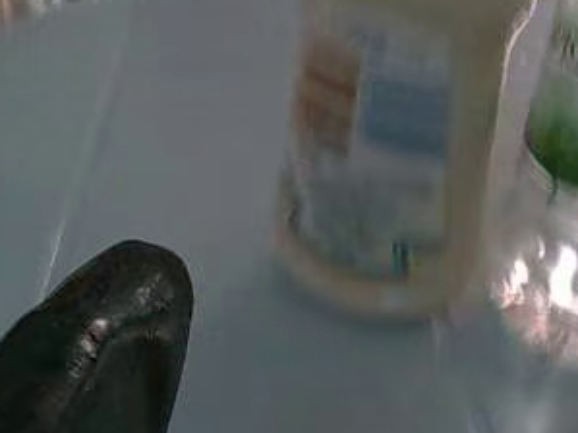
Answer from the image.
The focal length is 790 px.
Operator: Can you tell how much farther the camera is from point (0,2) than from point (480,95)?
Robot: 0.940 m
Operator: which is deeper point (101,356) or point (437,215)
Robot: point (437,215)
Operator: Depth to point (519,306), please.
Robot: 0.202 m
Operator: From where this photo was taken, how far away is point (350,128)?
Robot: 0.169 m
